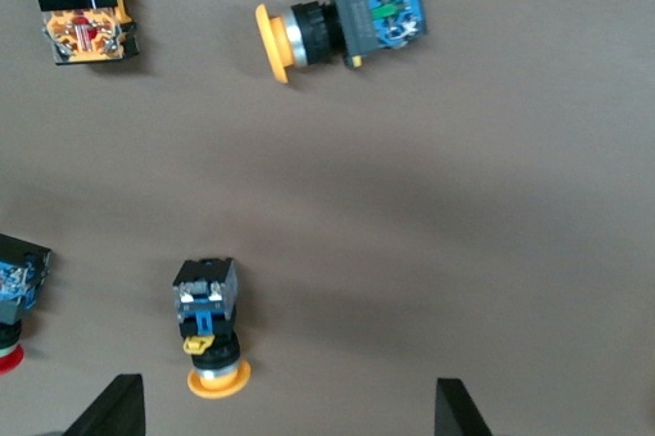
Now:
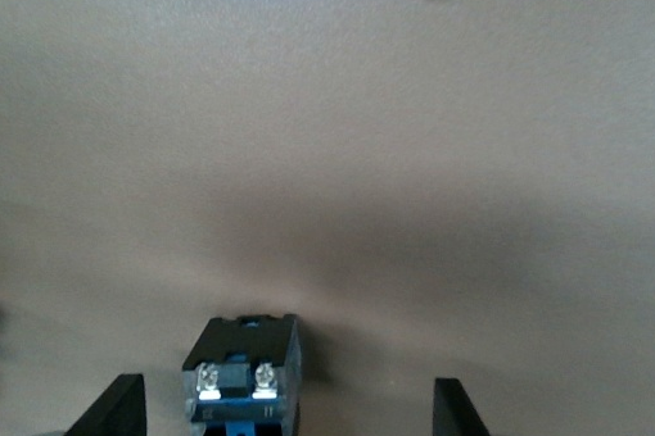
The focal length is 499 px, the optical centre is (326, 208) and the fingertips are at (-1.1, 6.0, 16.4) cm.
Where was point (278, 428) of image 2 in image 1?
[222, 315]
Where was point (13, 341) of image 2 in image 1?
[67, 276]
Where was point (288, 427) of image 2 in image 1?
[228, 314]
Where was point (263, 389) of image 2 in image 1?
[214, 295]
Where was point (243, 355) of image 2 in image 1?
[203, 278]
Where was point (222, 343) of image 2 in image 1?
[192, 272]
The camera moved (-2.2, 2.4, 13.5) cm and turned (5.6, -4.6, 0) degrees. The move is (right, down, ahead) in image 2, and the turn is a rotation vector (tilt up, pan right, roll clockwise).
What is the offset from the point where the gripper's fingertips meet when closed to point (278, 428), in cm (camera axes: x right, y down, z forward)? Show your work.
Match in image 1: (222, 315)
Lens distortion: small
Without the rotation = (222, 315) rotated by (-5.6, 4.6, 0) degrees = (261, 365)
Disparity in y = 365 - 428 = -63 px
Pixels from centre = 365 - 208 = 157 px
Depth = (focal length * move down - pixels from centre * move ahead) / disparity = (499 * 2.4 - 157 * 13.5) / (-63) = (1197.6 - 2119.5) / (-63) = -921.9 / (-63) = 14.6 cm
Right of the camera = (x - centre x) * depth / focal length = (278 - 326) * 14.6 / 499 = -1.4 cm
Down from the camera = (y - centre y) * depth / focal length = (428 - 208) * 14.6 / 499 = 6.4 cm
Offset = (right, down, depth) - fingertips = (-1.4, 6.4, 14.6) - (-1.1, 6.0, 16.4) = (-0.3, 0.4, -1.8) cm
Is that point where the fingertips would close? yes
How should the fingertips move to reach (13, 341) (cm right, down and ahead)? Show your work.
Match in image 1: (67, 276)
Lens distortion: small
Without the rotation = (67, 276) rotated by (-5.6, 4.6, 0) degrees = (112, 323)
Disparity in x = 112 - 13 = 99 px
Pixels from centre = 112 - 326 = -214 px
Depth = (focal length * move right - pixels from centre * move ahead) / disparity = (499 * (-2.2) - (-214) * 13.5) / 99 = (-1097.8 - (-2889)) / 99 = 1791.2 / 99 = 18.1 cm
Right of the camera ≈ -11.5 cm
Down from the camera ≈ 4.9 cm
Offset = (right, down, depth) - fingertips = (-11.5, 4.9, 18.1) - (-1.1, 6.0, 16.4) = (-10.4, -1.1, 1.7) cm
Is that point where the fingertips would close? no
